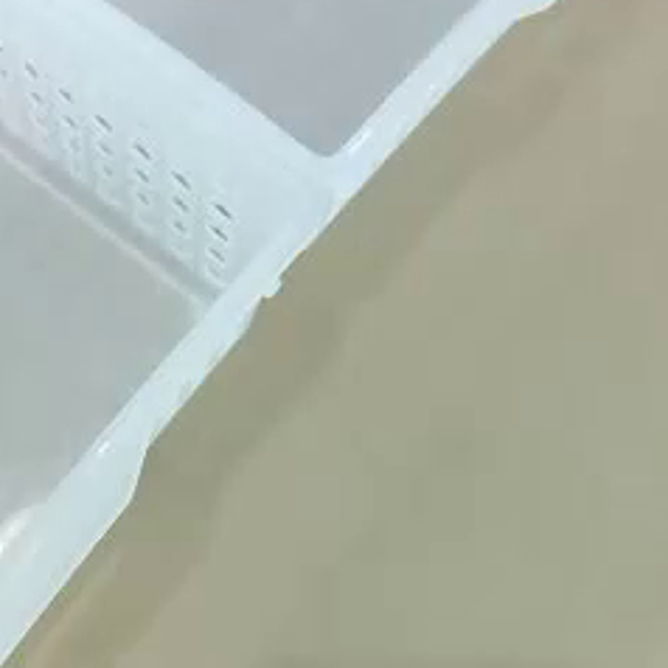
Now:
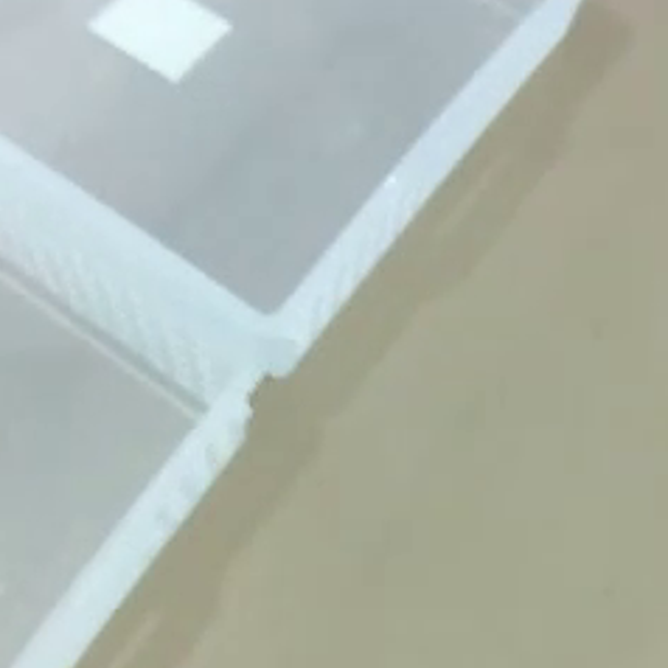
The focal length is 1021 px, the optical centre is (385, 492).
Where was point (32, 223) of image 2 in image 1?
[7, 35]
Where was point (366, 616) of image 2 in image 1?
[402, 561]
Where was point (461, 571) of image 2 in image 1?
[519, 510]
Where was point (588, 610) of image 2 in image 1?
[663, 564]
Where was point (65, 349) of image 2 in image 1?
[30, 208]
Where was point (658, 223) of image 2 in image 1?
out of view
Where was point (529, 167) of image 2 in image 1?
[603, 37]
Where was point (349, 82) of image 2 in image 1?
out of view
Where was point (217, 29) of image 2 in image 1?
out of view
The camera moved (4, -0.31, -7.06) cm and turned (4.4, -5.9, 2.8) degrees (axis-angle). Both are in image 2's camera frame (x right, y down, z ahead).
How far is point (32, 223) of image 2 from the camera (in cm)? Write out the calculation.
Same point in image 1: (7, 35)
Lens distortion: too large to triangulate
Depth ~ 30.4 cm
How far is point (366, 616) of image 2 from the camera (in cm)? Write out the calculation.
Same point in image 1: (402, 561)
Lens distortion: small
Corrected for the turn = (402, 561) rotated by (-4.4, 5.9, -2.8) degrees = (514, 638)
Disparity in x = 514 - 366 = 148 px
Pixels from centre = 514 - 385 = 129 px
Depth = (focal length * move right - pixels from centre * move ahead) / disparity = (1021 * 4 - 129 * (-7.06)) / 148 = (4084 - (-910.74)) / 148 = 4994.74 / 148 = 33.7 cm
